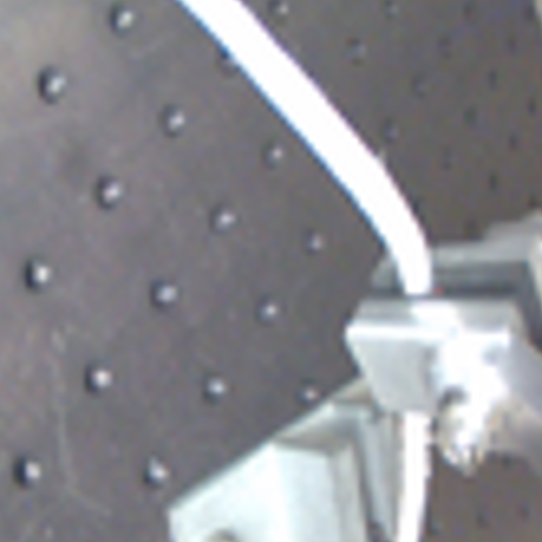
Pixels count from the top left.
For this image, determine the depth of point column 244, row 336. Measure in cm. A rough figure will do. 20
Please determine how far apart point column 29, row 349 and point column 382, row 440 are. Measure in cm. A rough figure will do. 10
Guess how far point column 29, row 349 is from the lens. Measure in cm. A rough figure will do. 16
